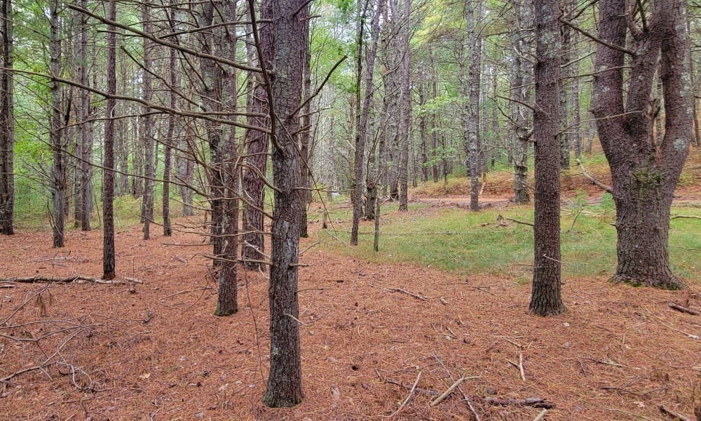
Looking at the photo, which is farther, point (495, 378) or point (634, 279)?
point (634, 279)

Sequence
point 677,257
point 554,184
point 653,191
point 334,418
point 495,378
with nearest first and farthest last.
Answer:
point 334,418 < point 495,378 < point 554,184 < point 653,191 < point 677,257

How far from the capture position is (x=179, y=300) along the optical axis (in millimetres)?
5004

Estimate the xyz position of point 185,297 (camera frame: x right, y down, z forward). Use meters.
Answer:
(-2.61, 1.37, 5.14)

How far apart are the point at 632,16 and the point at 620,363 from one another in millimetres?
4810

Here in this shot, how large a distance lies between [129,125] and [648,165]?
1052 inches

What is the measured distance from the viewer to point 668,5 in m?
4.53

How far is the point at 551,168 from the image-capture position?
3871mm

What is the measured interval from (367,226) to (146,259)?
6.55 m

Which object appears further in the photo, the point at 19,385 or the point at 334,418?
the point at 19,385

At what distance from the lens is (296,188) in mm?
2170

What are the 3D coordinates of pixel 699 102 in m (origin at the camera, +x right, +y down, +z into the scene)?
(25.85, -7.96, 24.00)

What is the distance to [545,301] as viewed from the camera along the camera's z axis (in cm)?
404

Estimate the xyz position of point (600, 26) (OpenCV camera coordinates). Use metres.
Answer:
(3.84, -2.83, 4.99)

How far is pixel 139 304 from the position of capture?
15.8 feet

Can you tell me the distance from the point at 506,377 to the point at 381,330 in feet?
4.73

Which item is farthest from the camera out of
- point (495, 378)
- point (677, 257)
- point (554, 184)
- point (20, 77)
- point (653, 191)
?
point (20, 77)

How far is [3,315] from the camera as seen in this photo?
4.11m

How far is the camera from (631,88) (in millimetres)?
4715

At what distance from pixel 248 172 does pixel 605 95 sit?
572 centimetres

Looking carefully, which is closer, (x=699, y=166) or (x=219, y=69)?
(x=219, y=69)

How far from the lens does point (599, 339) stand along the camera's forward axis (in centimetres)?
342

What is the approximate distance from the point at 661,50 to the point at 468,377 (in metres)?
5.49
